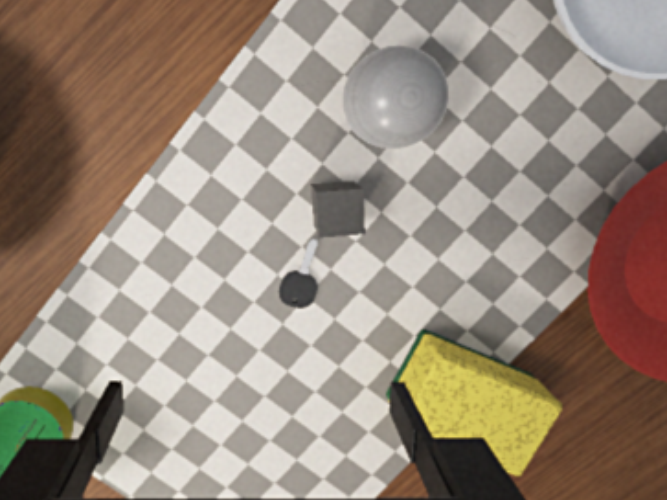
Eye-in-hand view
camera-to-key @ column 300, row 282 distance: 286 mm
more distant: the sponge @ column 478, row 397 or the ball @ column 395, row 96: the sponge
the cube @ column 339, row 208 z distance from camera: 248 mm
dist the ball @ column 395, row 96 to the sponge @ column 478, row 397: 198 mm
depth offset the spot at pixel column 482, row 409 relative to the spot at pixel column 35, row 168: 66 mm
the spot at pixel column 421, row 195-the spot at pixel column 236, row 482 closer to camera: the spot at pixel column 421, row 195
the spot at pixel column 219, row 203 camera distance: 262 mm
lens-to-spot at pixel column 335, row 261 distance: 289 mm
